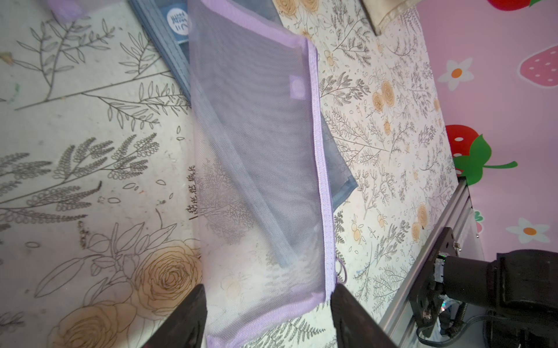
Prompt: If the camera-carrying gripper advances 40 millimetres, do the fingertips travel past the point even with the blue-grey pouch at (x=163, y=45)?
1: Yes
2: No
Response: 2

Prompt: Quick one: left or right to back the gripper off from the blue-grey pouch at (x=163, y=45)?
1: right
2: left
Response: 1

Prompt: In the picture, do the jaws of the gripper sit to the left or to the right of the round white label at (x=178, y=19)?
1: left
2: right
Response: 2

